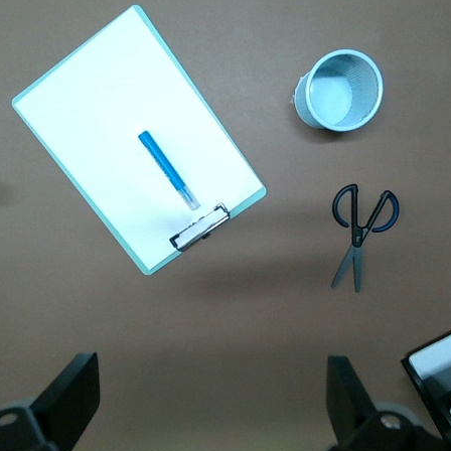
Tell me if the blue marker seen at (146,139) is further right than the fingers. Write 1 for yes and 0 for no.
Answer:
0
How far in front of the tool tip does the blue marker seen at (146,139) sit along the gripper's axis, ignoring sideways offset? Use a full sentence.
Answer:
The axial distance from the jaws to the blue marker seen at (146,139) is 38.8 centimetres.
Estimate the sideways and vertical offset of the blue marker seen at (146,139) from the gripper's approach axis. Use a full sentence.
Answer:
In the gripper frame, pointing the fingers straight at the blue marker seen at (146,139) calls for a shift of 11.6 centimetres to the left and 13.2 centimetres up.
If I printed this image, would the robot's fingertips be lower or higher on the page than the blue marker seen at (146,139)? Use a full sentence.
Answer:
In the image, the robot's fingertips appear lower than the blue marker seen at (146,139).
